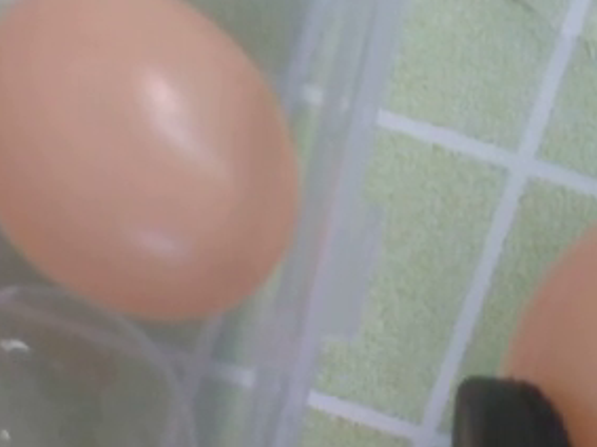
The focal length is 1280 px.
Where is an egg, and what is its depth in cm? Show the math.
Location: (127, 142)
Endpoints: (26, 255), (235, 46)
Apparent span = sqrt((235 - 26)^2 + (255 - 46)^2) = 296 px
Real span ≈ 4.0 cm
Depth = focal length * real span / apparent span = 1280 * 4.0 / 296 = 17.3 cm
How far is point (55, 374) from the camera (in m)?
0.211
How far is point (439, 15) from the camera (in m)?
0.204
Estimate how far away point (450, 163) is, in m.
0.206
